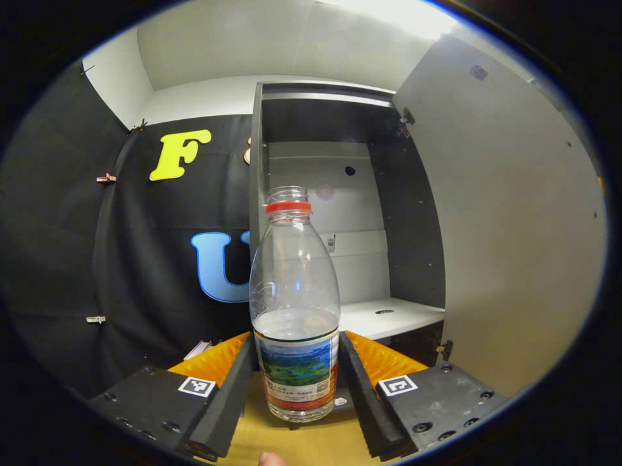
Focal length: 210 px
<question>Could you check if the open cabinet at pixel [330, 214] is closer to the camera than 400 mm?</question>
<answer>no</answer>
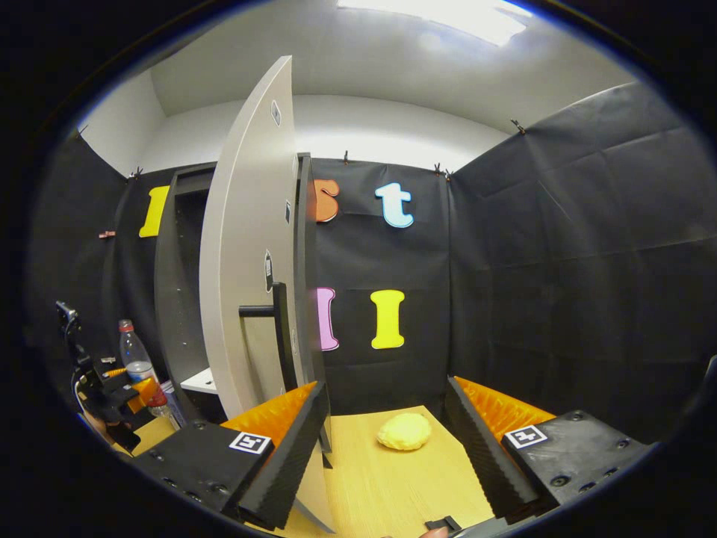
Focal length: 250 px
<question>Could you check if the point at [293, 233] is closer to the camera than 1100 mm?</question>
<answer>yes</answer>
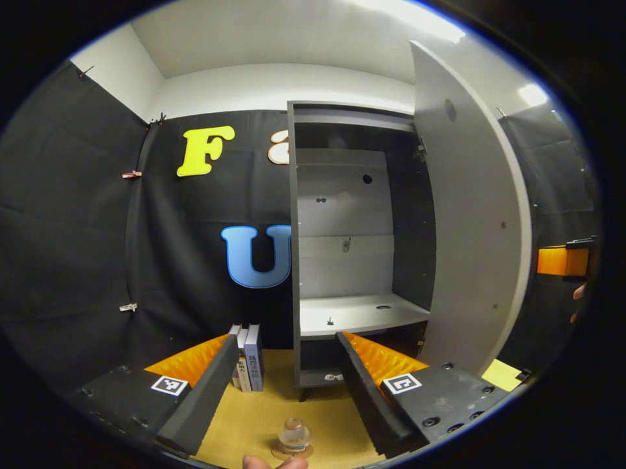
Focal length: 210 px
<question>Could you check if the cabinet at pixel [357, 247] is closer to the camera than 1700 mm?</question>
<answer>yes</answer>
